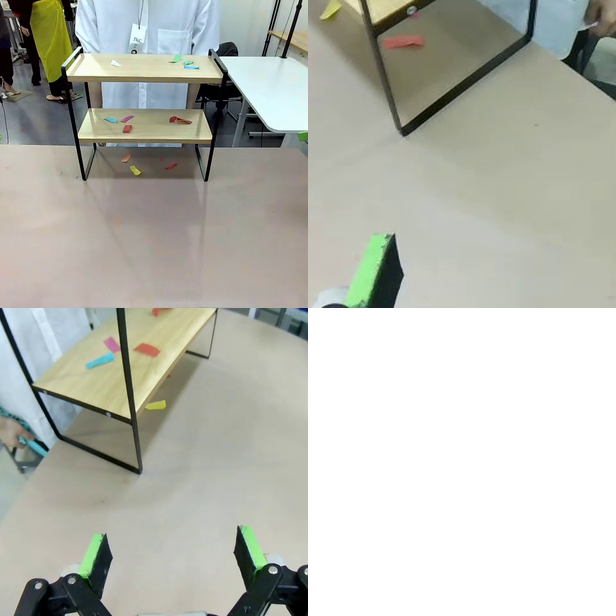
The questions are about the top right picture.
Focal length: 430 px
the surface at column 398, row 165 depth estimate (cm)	44.5
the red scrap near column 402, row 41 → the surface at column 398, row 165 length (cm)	17.5
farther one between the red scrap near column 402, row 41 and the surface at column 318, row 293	red scrap near column 402, row 41
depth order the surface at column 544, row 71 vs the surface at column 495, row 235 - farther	surface at column 544, row 71
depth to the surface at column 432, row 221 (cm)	41.4
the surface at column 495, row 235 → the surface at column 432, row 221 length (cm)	6.2
